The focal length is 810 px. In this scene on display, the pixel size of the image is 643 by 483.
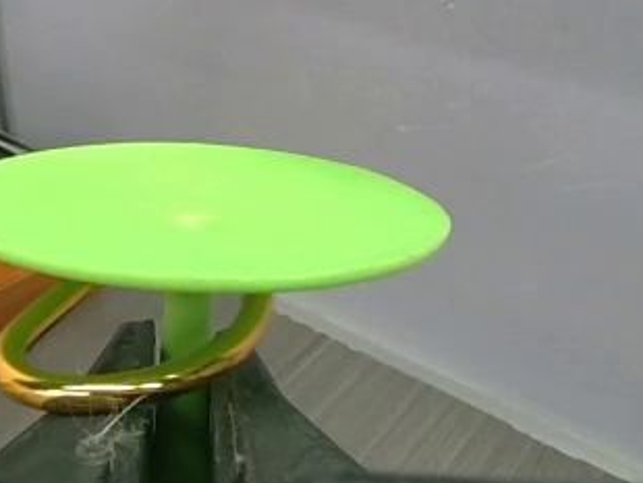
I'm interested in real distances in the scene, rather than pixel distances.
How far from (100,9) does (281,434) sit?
59.7 centimetres

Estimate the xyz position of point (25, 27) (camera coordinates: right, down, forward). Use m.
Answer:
(-0.260, -0.190, 0.689)

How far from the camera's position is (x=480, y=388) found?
0.574 metres

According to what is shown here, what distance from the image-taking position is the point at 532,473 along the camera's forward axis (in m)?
0.465

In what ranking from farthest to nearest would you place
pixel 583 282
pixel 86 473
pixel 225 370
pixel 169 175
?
pixel 583 282, pixel 169 175, pixel 225 370, pixel 86 473

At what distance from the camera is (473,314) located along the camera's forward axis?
553mm

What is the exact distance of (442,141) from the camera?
0.513m

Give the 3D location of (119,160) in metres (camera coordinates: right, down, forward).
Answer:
(-0.036, -0.015, 0.143)

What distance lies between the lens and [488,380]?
0.566 meters

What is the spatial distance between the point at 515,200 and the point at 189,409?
0.409 m

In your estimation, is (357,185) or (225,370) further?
(357,185)

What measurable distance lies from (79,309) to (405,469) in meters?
0.243

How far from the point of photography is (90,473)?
0.259 ft

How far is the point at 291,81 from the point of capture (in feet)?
1.827

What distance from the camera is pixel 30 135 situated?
0.755 m

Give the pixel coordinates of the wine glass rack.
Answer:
[36, 367]

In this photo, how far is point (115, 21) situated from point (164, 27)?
0.177ft

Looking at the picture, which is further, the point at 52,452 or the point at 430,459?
the point at 430,459
